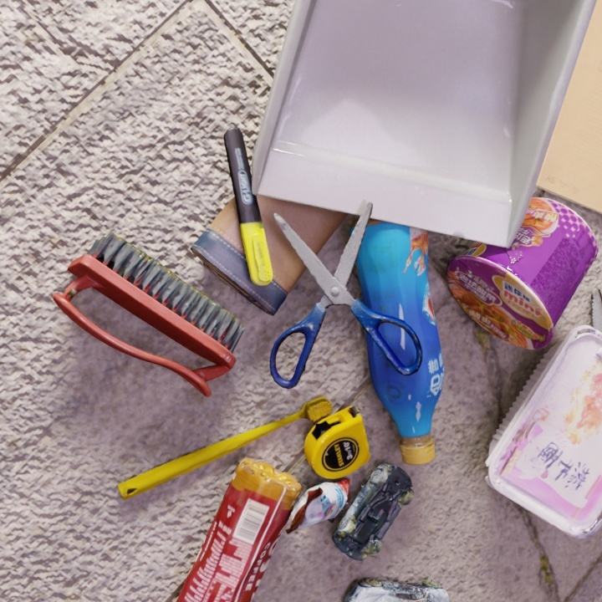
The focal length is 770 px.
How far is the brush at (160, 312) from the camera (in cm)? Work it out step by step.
Edges: (72, 262), (230, 370)
Actual size parallel to the image plane ≈ 14.7 cm
Size in pixels = √((230 - 72)² + (370 - 262)²) = 191 px
Distance = focal length × actual size / size in pixels = 770 × 14.7 / 191 = 59.3 cm
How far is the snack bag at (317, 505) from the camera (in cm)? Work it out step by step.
Edges: (285, 531), (349, 480)
Actual size parallel to the image plane ≈ 6.9 cm
Size in pixels = √((349 - 285)² + (531 - 480)²) = 82 px
Distance = focal length × actual size / size in pixels = 770 × 6.9 / 82 = 64.8 cm
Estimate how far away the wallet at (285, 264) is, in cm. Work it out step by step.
Edges: (341, 212), (267, 313)
Actual size parallel to the image plane ≈ 10.3 cm
Size in pixels = √((341 - 267)² + (313 - 212)²) = 125 px
Distance = focal length × actual size / size in pixels = 770 × 10.3 / 125 = 63.4 cm
